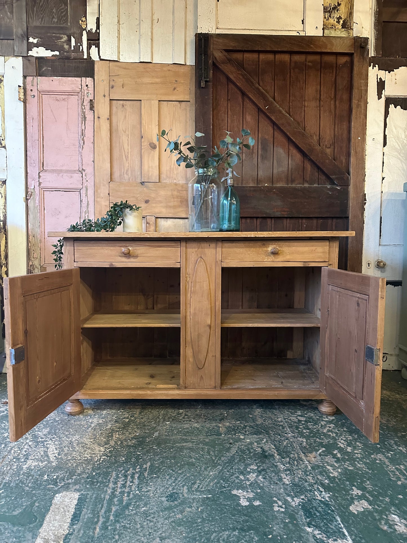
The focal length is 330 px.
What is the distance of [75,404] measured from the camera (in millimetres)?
1696

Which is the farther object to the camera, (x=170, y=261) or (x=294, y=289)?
(x=294, y=289)

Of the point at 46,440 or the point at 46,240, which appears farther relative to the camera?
the point at 46,240

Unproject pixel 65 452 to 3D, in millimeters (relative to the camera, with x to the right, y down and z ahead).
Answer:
(-582, 762, 1395)

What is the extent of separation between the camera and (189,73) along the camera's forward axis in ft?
7.02

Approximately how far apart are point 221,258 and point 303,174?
0.97m

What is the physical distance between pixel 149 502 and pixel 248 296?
4.54ft

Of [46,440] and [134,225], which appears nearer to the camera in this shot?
[46,440]

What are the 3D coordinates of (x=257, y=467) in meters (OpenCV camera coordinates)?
(0.21, 0.77, 1.29)

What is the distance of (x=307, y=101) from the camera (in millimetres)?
2174

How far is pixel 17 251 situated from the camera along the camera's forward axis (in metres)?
2.21

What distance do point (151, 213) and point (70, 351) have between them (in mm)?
1011

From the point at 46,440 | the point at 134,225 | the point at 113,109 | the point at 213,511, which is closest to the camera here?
the point at 213,511

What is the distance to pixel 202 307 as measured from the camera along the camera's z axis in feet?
5.53

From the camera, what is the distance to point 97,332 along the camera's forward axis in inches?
85.0

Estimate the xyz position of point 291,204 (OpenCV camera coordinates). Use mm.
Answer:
(574, -440, 2170)

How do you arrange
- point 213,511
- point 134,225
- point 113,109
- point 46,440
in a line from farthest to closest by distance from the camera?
point 113,109
point 134,225
point 46,440
point 213,511

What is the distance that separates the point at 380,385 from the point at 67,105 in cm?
233

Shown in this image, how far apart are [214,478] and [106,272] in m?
1.42

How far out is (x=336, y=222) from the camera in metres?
2.21

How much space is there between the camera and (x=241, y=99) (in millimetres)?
2146

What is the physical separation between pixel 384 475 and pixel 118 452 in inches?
41.4

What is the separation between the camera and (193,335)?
169 cm
